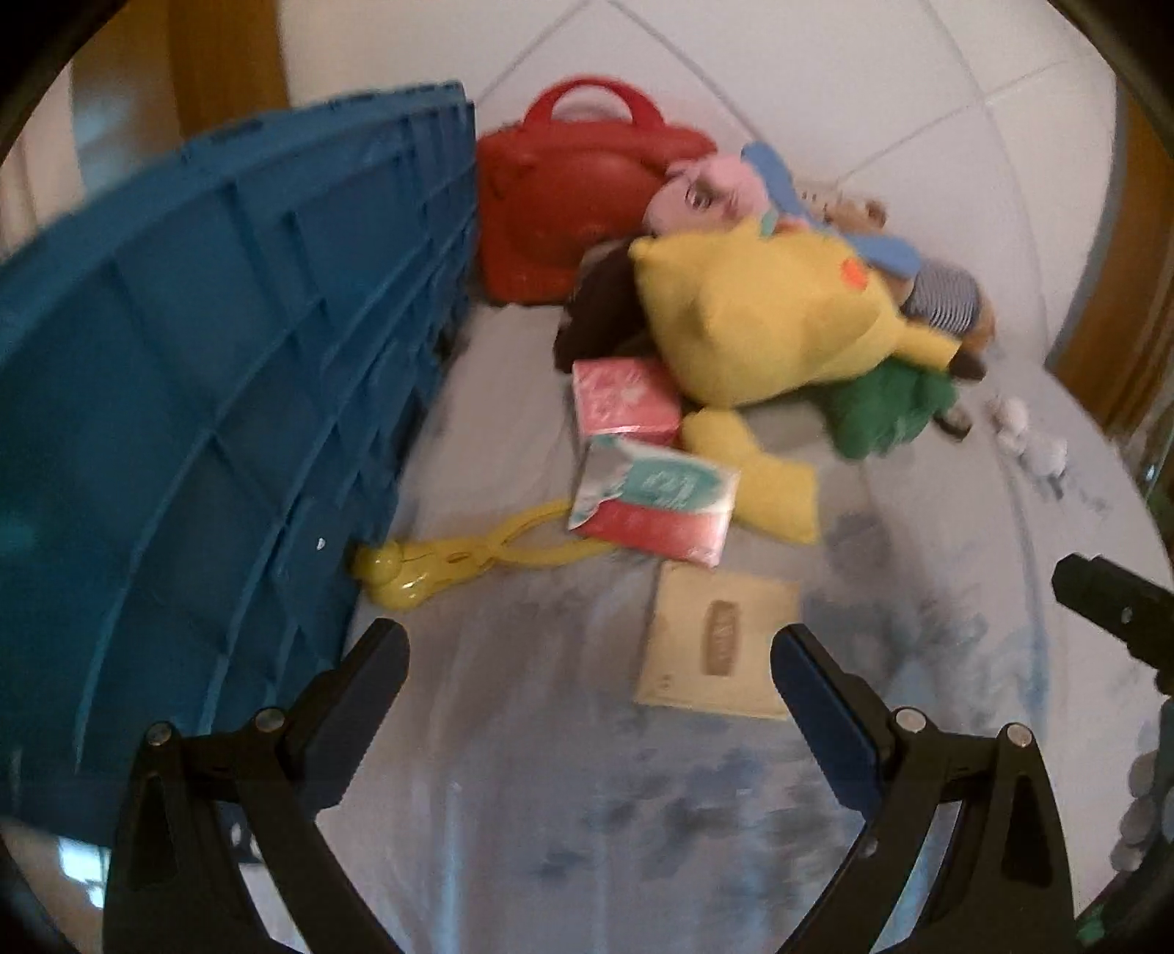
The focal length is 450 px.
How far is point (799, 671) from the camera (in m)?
0.09
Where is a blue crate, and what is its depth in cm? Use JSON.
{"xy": [206, 382], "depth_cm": 10.4}
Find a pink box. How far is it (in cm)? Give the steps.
Pixel: (624, 401)
Opposite edges: (574, 402), (682, 402)
Size in pixels = 682 - 574 = 108 px
Actual size ~ 8.5 cm
Depth = focal length * actual size / size in pixels = 450 * 8.5 / 108 = 35.4 cm
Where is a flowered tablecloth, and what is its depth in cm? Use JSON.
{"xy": [558, 808], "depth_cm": 21.4}
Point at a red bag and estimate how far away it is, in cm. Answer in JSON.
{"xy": [566, 199], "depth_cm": 40.3}
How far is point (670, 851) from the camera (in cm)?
19.4
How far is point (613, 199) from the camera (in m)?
0.40
